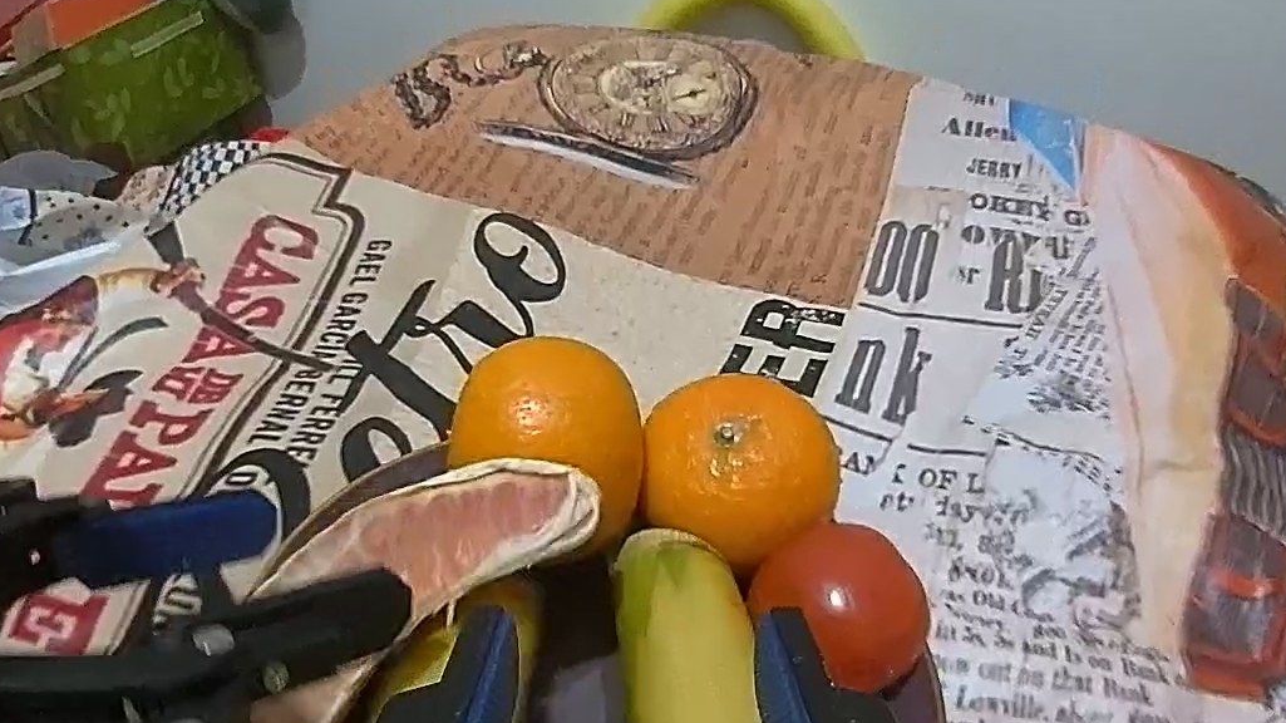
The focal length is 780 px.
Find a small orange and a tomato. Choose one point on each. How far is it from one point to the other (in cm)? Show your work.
Small orange: pixel (739, 457), depth: about 21.8 cm
Tomato: pixel (843, 576), depth: about 19.3 cm
Difference across the image: about 3.9 cm
Depth difference = 21.8 - 19.3 = 2.5 cm
Distance = sqrt(difference across the image^2 + depth difference^2) = sqrt(3.9^2 + 2.5^2) = 4.6 cm
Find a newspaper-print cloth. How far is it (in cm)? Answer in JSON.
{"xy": [1074, 355], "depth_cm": 28.3}
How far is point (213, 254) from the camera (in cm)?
34.1
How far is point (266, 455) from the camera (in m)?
0.266
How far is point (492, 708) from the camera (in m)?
0.096
